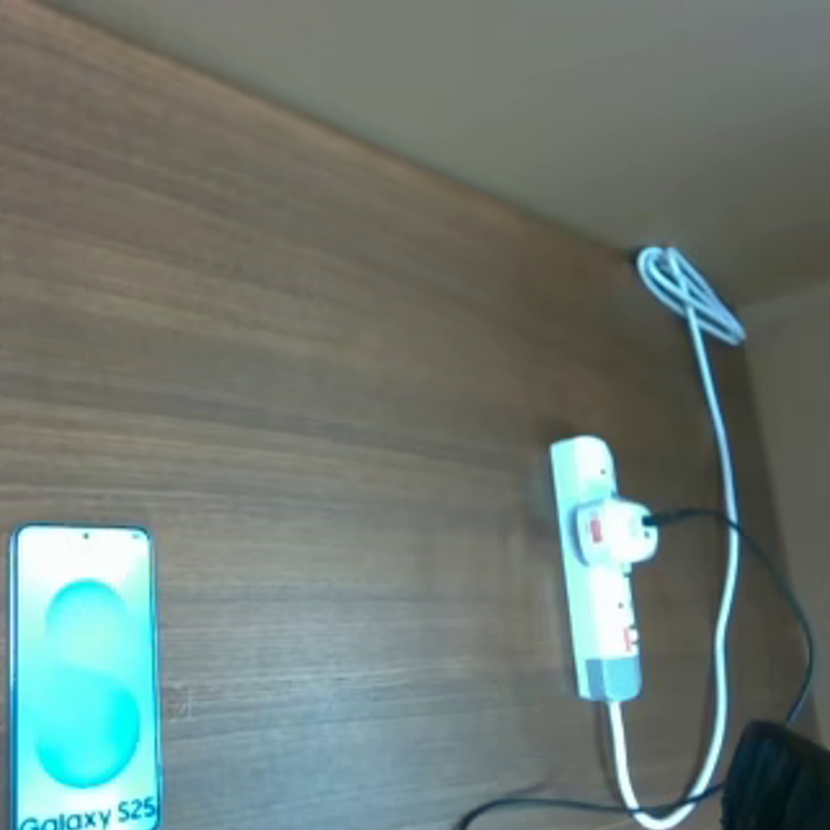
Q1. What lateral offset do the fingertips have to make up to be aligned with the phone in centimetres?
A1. 11.5 centimeters left

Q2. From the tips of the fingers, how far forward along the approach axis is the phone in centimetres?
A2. 22.3 centimeters

